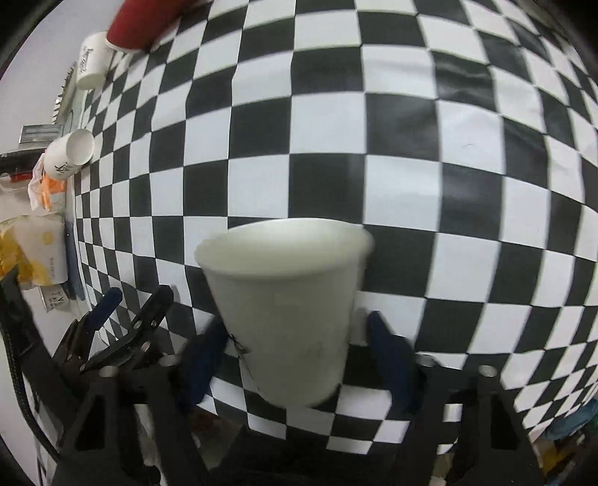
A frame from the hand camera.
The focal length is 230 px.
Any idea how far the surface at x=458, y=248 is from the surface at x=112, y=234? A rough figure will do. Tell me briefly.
Roughly 13 in.
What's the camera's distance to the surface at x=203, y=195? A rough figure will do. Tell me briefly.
Roughly 6 in from the viewpoint.
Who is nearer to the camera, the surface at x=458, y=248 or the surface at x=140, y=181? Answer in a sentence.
The surface at x=458, y=248 is closer to the camera.
